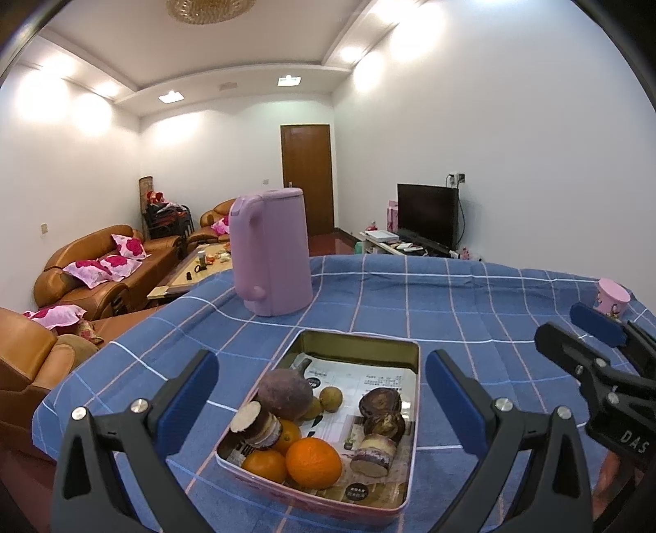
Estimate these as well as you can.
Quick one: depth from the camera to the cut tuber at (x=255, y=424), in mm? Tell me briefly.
The camera is 161 mm from the cut tuber at (x=255, y=424).
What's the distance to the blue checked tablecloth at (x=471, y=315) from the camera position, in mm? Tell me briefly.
Close to 390 mm.
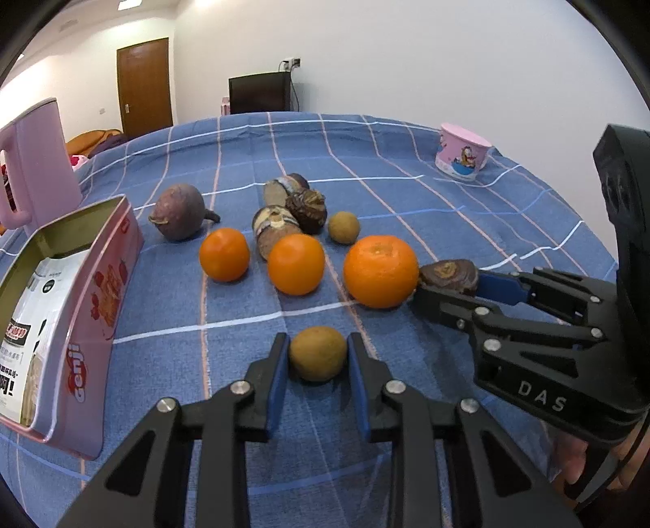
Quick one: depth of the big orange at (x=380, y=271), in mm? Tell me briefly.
The camera is 131 mm from the big orange at (x=380, y=271).
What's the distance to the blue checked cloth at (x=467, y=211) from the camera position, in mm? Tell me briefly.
Close to 250 mm.
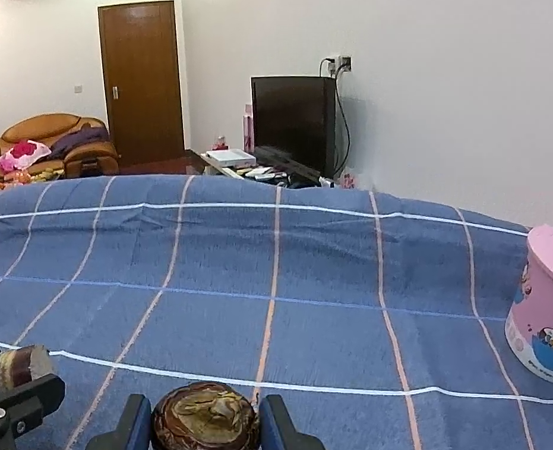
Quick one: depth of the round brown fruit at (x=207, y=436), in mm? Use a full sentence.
The camera is 94 mm from the round brown fruit at (x=207, y=436).
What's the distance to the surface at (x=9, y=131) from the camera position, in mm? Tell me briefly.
Close to 3006 mm.
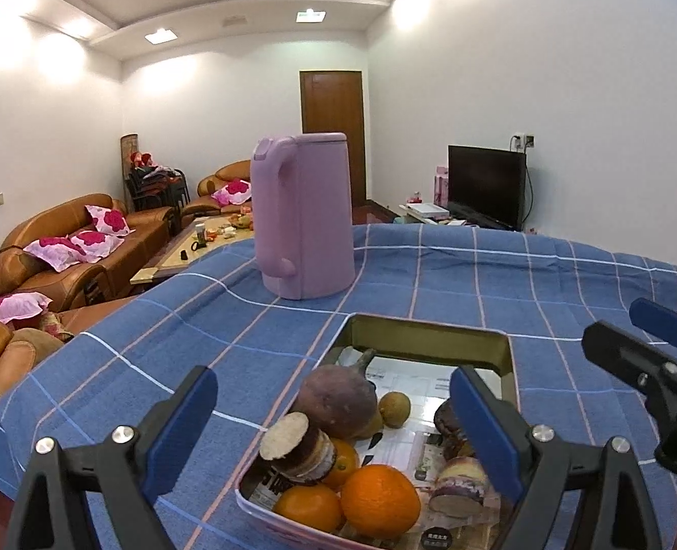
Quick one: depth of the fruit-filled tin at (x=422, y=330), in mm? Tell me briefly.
The camera is 273 mm from the fruit-filled tin at (x=422, y=330).
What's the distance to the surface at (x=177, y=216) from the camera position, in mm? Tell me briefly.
Close to 3220 mm.
